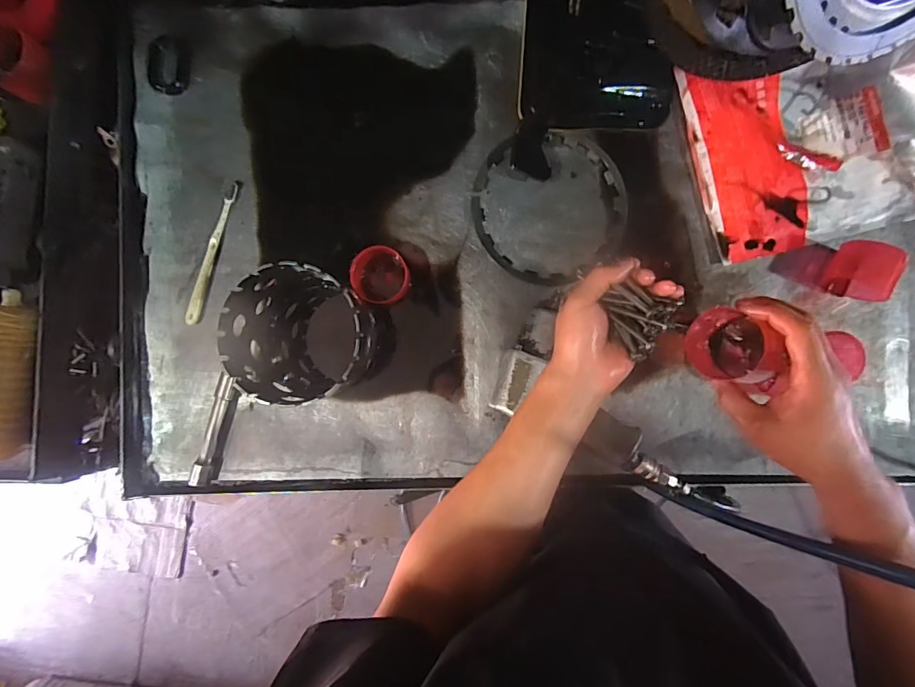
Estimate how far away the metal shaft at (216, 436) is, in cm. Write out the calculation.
Opposite edges: (233, 378), (200, 487)
Real size across the line of sight: about 13.9 cm
Size in the image = sqrt((233 - 200)^2 + (487 - 378)^2) = 114 px
Focal length: about 450 px
Depth = focal length * real size / size in the image = 450 * 13.9 / 114 = 54.9 cm
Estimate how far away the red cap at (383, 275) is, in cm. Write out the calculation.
Opposite edges: (349, 276), (410, 276)
Real size across the line of sight: about 7.4 cm
Size in the image = 410 - 349 = 61 px
Depth = focal length * real size / size in the image = 450 * 7.4 / 61 = 54.6 cm
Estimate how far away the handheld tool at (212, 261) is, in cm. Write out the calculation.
Opposite edges: (235, 180), (190, 325)
Real size across the line of sight: about 18.8 cm
Size in the image = sqrt((235 - 190)^2 + (325 - 180)^2) = 152 px
Depth = focal length * real size / size in the image = 450 * 18.8 / 152 = 55.7 cm
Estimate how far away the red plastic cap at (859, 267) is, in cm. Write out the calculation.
Opposite edges: (826, 270), (905, 270)
Real size across the line of sight: about 9.2 cm
Size in the image = 905 - 826 = 79 px
Depth = focal length * real size / size in the image = 450 * 9.2 / 79 = 52.4 cm
